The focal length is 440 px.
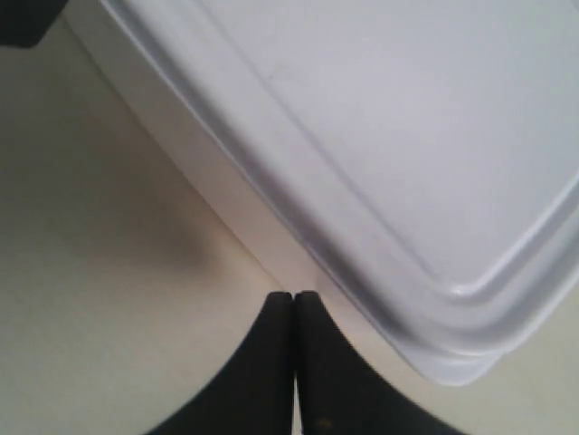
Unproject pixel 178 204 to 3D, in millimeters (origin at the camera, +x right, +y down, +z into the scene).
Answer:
(-38, 1, 155)

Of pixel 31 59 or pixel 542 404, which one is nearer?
pixel 31 59

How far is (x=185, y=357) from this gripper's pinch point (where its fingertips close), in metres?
0.04

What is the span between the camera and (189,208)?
15.5 centimetres

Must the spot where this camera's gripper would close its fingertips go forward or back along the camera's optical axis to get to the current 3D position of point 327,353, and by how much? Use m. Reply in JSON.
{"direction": "back", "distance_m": 0.036}

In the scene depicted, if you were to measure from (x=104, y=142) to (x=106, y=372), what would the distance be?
74 millimetres

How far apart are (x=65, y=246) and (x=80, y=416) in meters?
0.05

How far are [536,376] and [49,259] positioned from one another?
18.4cm

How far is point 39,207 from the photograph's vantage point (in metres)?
0.14

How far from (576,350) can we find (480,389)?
5.2 centimetres

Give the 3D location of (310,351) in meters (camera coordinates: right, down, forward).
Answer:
(0.004, 0.029, 0.086)

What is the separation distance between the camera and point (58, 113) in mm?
150

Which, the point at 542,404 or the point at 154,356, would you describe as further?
the point at 542,404

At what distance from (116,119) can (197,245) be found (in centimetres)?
5.2

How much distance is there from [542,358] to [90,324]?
6.75 inches

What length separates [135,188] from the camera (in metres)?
0.15

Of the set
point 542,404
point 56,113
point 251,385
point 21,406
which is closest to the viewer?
point 251,385

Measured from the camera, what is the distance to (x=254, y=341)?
0.09m

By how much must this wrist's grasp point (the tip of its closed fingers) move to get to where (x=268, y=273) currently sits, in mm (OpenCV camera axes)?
(-9, -8, 36)

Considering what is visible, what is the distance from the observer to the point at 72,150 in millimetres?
149

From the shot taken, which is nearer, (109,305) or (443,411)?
(109,305)

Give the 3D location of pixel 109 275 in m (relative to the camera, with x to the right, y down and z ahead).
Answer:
(-0.057, 0.024, 0.142)

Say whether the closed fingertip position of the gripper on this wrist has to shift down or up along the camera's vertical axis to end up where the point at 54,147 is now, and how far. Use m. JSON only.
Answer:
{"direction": "up", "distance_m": 0.051}

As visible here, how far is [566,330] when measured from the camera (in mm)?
190

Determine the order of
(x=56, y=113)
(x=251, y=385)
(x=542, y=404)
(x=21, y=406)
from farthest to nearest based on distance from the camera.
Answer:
(x=542, y=404) → (x=56, y=113) → (x=21, y=406) → (x=251, y=385)

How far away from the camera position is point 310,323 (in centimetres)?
9.6

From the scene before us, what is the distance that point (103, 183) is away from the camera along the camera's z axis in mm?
149
